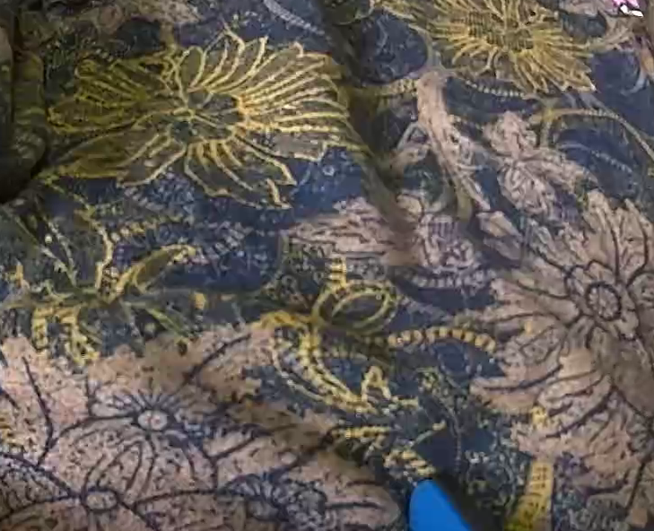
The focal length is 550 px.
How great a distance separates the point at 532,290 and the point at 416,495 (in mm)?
69

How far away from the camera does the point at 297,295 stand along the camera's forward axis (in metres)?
0.129

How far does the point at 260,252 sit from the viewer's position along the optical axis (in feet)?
0.439

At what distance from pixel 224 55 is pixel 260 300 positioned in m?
0.106

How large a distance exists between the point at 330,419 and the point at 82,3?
0.630 ft

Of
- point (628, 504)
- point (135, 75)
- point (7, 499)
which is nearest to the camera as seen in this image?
point (7, 499)

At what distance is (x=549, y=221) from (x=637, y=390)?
6.2 cm

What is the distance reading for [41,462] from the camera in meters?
0.087

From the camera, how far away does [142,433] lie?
0.095 meters

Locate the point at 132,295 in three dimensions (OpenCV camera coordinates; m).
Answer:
(-0.042, 0.006, 0.114)

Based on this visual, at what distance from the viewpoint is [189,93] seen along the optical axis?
174mm

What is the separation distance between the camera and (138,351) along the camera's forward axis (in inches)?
4.11

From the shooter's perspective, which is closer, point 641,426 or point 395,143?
point 641,426

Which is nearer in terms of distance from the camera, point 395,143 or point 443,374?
point 443,374

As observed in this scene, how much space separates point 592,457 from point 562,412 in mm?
13

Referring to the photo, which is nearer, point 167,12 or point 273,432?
point 273,432

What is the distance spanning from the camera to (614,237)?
17.5cm

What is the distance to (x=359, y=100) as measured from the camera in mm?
184

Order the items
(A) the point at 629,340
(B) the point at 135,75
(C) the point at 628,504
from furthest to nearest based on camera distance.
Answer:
1. (B) the point at 135,75
2. (A) the point at 629,340
3. (C) the point at 628,504

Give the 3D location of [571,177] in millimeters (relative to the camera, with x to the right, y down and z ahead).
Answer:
(93, -34, 189)

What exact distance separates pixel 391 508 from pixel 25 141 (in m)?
0.131

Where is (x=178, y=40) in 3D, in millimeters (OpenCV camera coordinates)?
(-52, -86, 190)

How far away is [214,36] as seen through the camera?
190 mm
